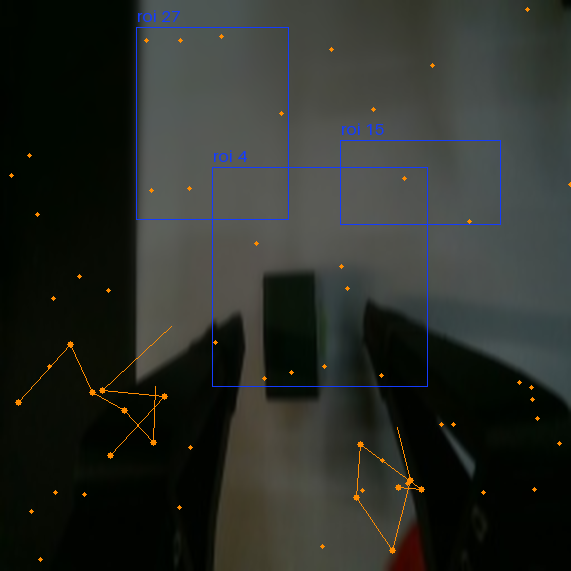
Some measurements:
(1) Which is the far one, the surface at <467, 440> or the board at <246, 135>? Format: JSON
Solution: {"estimate": "board at <246, 135>"}
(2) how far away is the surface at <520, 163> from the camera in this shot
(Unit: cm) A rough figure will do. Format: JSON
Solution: {"estimate_cm": 15}
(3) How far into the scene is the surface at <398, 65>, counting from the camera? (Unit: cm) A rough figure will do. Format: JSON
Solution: {"estimate_cm": 16}
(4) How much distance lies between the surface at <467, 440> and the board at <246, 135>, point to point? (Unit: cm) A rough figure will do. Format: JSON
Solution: {"estimate_cm": 14}
